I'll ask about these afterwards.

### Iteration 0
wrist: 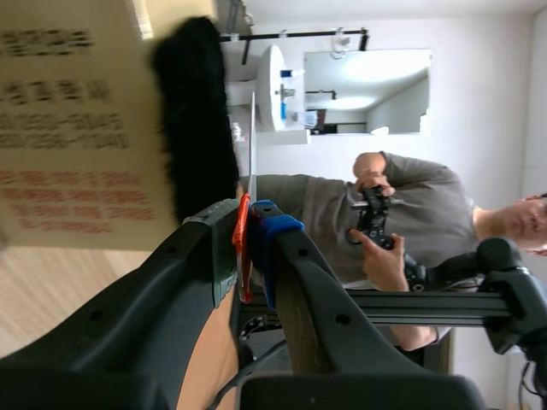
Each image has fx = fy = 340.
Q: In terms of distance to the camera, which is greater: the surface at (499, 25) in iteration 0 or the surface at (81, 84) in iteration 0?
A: The surface at (499, 25) in iteration 0

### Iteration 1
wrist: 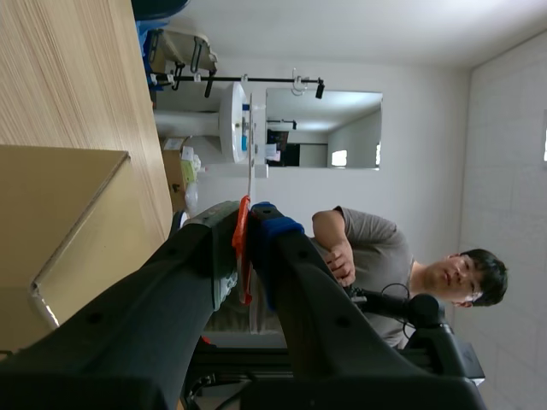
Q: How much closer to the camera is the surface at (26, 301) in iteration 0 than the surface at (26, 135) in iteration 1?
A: 0.2 ft

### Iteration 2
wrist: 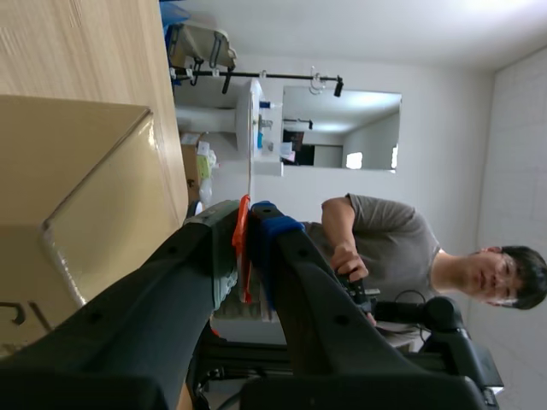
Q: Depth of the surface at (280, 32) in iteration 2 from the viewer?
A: 6.5 ft
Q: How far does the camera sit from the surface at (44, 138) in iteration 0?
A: 0.4 ft
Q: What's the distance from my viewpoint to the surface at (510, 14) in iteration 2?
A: 5.3 ft
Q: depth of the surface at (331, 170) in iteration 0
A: 7.8 ft
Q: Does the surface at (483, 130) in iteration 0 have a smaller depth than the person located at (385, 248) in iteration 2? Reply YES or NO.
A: NO
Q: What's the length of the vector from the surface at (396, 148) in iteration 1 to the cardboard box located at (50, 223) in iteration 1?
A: 8.2 ft
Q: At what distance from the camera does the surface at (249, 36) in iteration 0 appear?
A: 5.5 ft
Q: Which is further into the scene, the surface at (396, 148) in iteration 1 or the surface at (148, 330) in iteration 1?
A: The surface at (396, 148) in iteration 1
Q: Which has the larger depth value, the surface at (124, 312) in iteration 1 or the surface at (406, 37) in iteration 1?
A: The surface at (406, 37) in iteration 1
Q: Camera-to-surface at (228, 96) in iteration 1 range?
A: 6.8 ft
